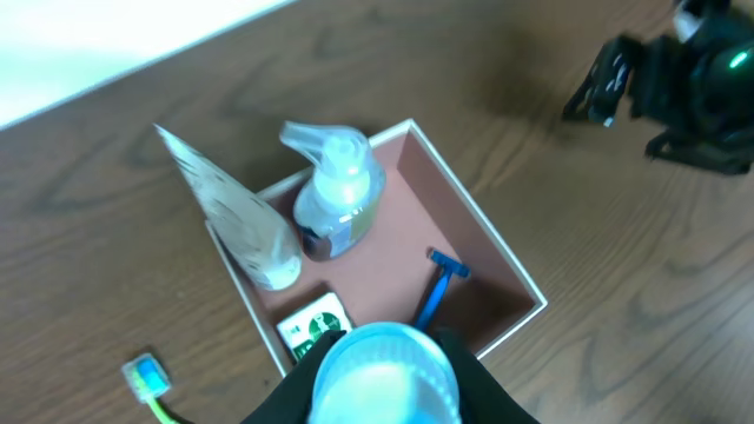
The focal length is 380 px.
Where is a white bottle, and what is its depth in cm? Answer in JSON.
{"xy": [338, 196], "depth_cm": 26.9}
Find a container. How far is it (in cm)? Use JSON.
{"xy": [430, 217], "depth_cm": 40.2}
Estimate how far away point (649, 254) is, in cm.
41.8
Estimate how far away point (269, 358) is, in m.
0.342
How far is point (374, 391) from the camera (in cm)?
6.4
